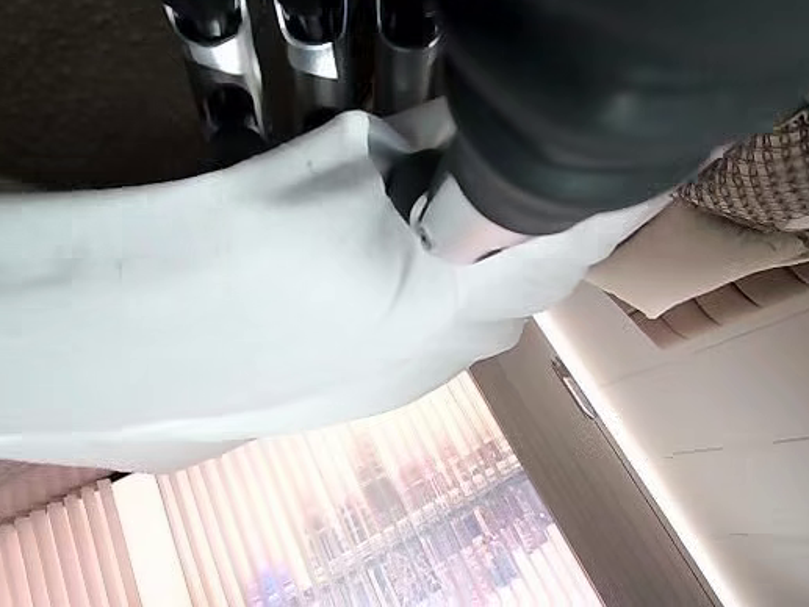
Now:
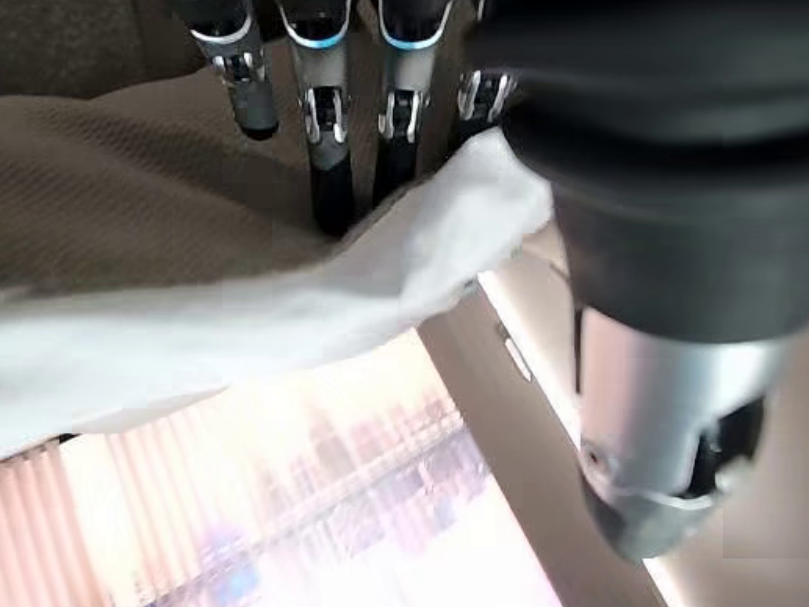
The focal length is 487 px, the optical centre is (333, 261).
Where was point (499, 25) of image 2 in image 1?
moved
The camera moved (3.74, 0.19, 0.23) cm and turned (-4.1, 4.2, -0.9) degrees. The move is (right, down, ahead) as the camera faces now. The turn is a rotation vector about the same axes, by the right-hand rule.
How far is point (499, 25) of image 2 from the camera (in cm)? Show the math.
Same point in image 1: it moved, so can't triangulate
Depth by eye ≈ 12.6 cm
